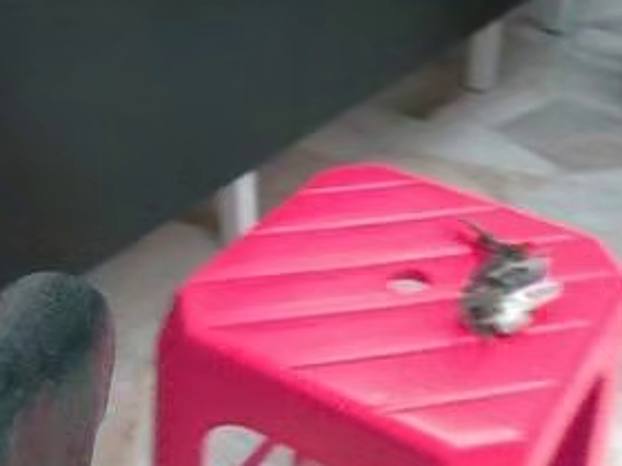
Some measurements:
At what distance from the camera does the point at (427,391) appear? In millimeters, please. Approximately 562 mm.
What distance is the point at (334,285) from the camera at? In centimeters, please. I'd say 65.2 cm.
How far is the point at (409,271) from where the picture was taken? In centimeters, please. I'd estimate 66.3 cm.
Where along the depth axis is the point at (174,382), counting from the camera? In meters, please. Estimated at 0.647 m.
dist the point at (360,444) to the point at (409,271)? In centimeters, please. About 15.5 cm apart.
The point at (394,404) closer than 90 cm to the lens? yes
